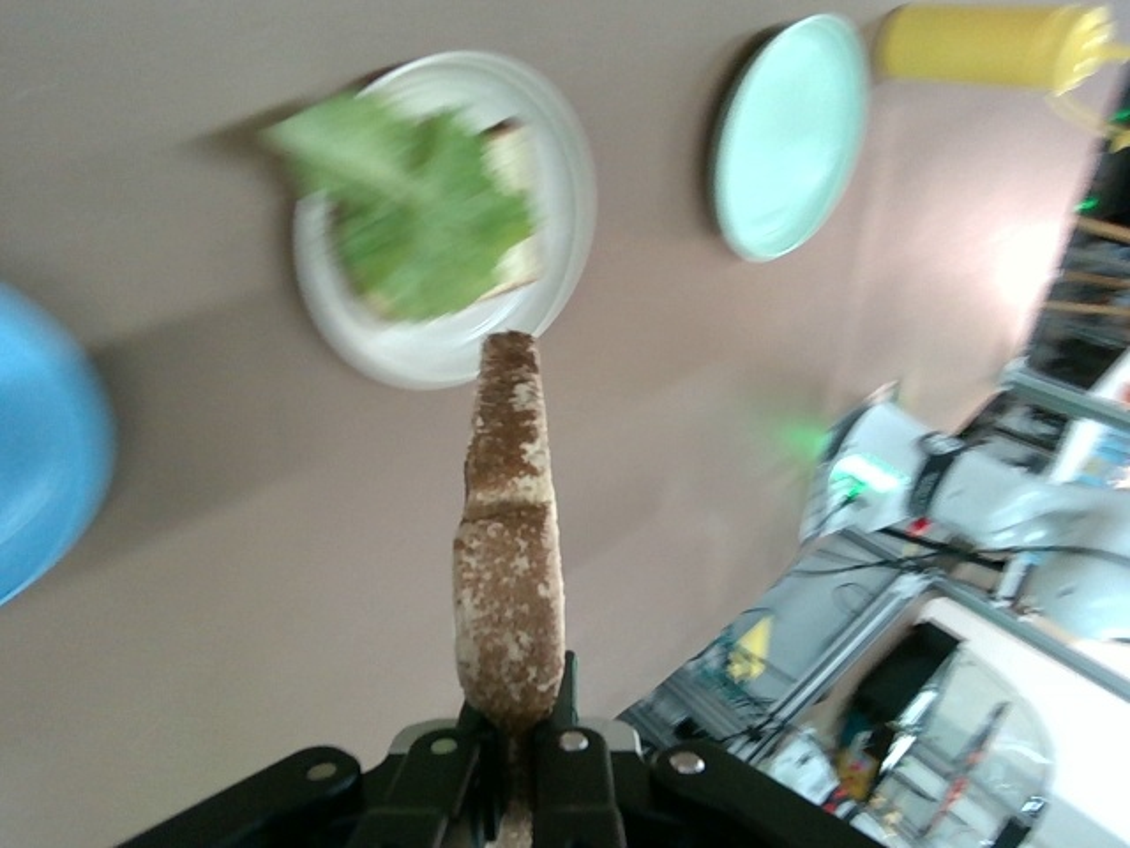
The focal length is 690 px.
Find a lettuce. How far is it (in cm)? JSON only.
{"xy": [426, 228], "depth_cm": 39.1}
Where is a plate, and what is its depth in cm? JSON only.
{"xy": [429, 354], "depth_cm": 46.2}
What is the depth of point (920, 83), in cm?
75.2
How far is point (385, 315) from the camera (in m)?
0.423
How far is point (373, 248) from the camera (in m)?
0.385
